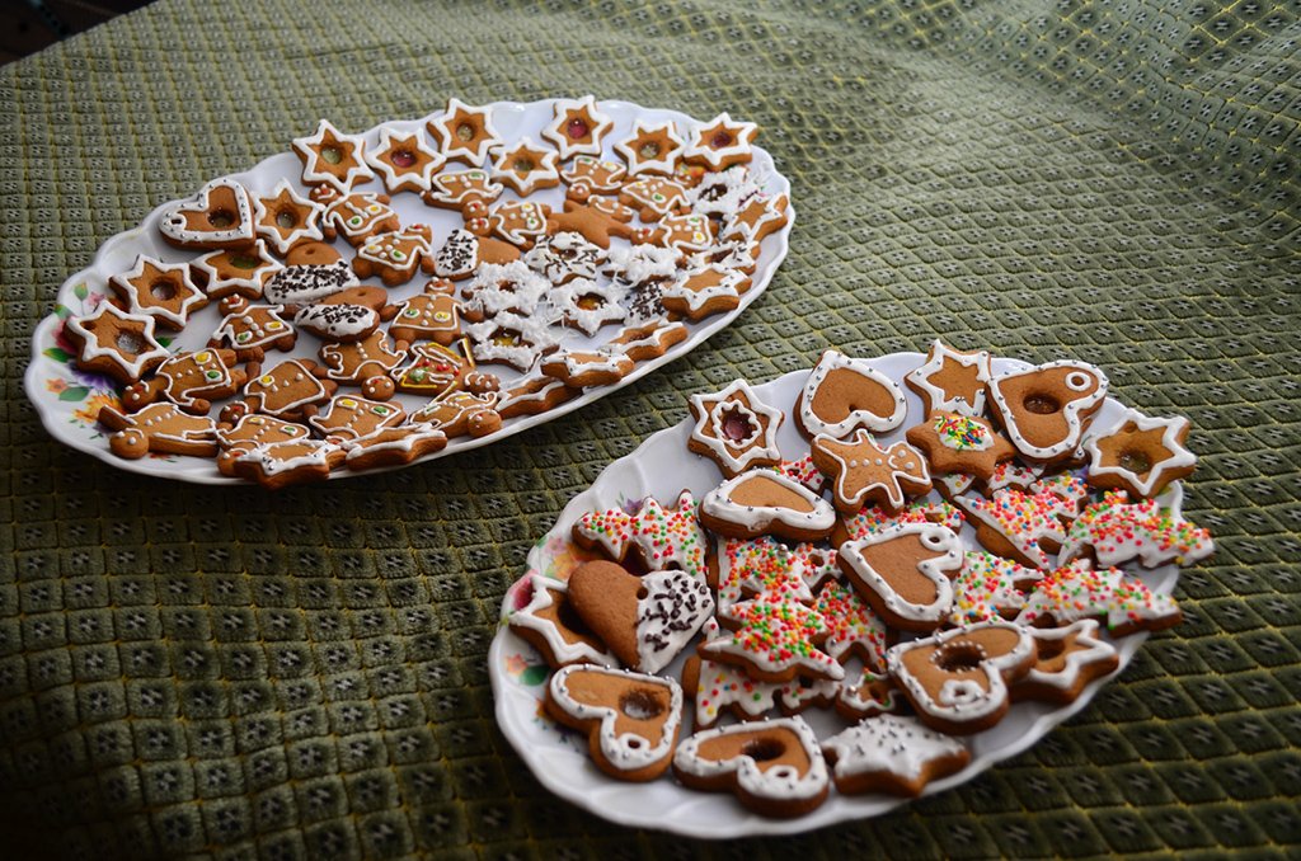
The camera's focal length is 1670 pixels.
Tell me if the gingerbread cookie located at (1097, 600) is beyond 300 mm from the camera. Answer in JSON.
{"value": true}
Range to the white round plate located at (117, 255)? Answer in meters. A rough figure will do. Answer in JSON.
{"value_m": 0.80}
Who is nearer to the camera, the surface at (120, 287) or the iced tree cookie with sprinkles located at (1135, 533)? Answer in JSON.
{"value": "iced tree cookie with sprinkles located at (1135, 533)"}
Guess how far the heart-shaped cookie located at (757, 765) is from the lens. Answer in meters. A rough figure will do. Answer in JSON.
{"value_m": 0.58}
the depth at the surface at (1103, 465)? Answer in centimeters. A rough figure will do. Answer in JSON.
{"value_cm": 67}
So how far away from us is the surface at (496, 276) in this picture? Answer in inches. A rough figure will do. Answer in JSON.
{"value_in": 32}
